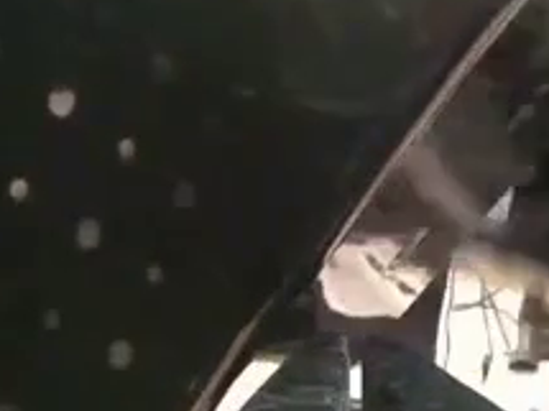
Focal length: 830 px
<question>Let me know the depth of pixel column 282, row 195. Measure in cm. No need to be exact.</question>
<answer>Maybe 13 centimeters.</answer>
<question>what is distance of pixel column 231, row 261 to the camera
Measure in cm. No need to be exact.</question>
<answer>Maybe 14 centimeters.</answer>
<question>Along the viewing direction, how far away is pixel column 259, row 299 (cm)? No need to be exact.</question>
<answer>Roughly 14 centimeters from the viewpoint.</answer>
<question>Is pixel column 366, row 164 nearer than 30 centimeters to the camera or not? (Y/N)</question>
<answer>Y</answer>
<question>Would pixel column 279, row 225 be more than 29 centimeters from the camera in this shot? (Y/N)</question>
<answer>N</answer>
